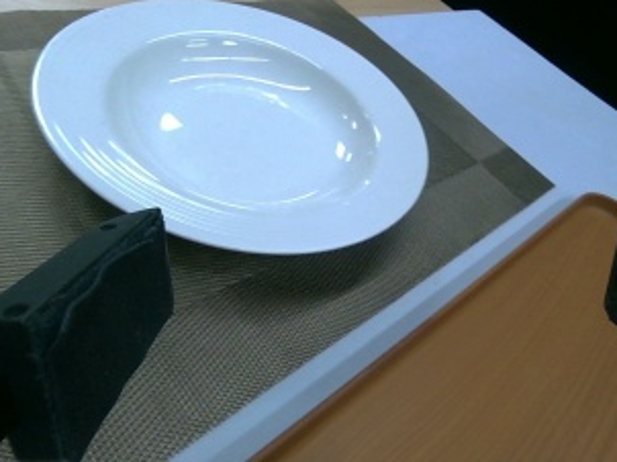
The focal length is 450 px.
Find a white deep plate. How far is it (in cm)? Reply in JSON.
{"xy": [221, 119], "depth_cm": 27.5}
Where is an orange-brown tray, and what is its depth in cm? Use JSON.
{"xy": [519, 381], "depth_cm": 22.3}
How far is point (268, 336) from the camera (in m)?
0.20
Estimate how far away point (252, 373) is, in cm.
18.8
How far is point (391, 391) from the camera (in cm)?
19.8
